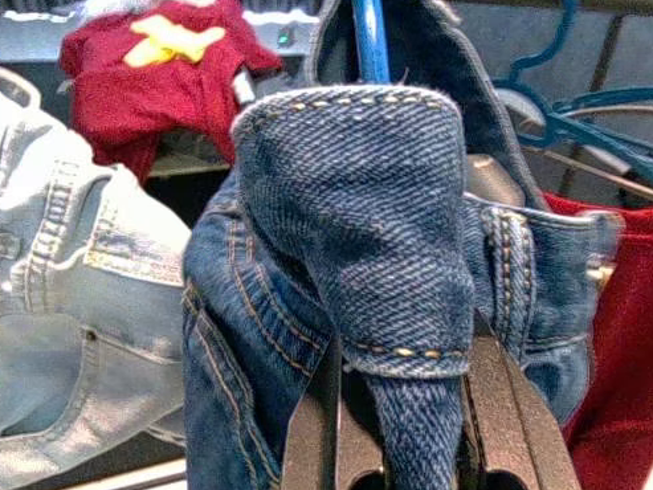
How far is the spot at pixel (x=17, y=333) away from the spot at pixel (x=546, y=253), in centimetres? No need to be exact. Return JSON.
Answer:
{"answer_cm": 28}
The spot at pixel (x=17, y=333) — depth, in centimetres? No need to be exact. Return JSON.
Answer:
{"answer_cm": 29}
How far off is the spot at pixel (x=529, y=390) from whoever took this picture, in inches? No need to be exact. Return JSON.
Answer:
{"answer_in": 3}
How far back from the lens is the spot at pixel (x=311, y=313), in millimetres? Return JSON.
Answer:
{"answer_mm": 105}
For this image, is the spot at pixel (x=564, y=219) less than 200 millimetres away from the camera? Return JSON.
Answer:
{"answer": true}
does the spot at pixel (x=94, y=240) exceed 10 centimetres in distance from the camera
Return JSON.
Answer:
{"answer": true}
